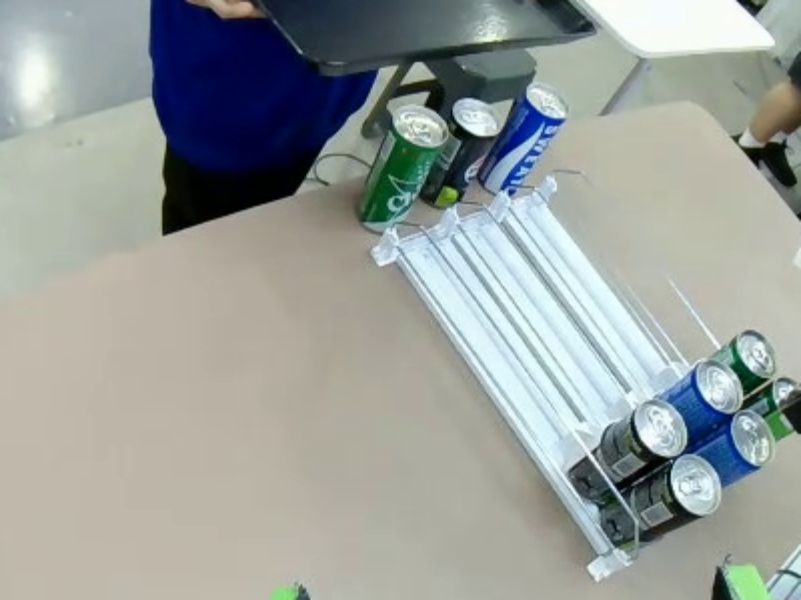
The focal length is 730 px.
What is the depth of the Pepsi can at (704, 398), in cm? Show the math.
Physical span ≈ 5.3 cm
Endpoints: (686, 374), (723, 424)
Apparent span = √((723 - 686)² + (424 - 374)²) = 62 px
Distance = focal length · physical span / apparent span = 730 · 5.3 / 62 = 62.4 cm
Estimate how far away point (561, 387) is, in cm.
70.7
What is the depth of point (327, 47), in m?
0.595
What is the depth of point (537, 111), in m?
0.703
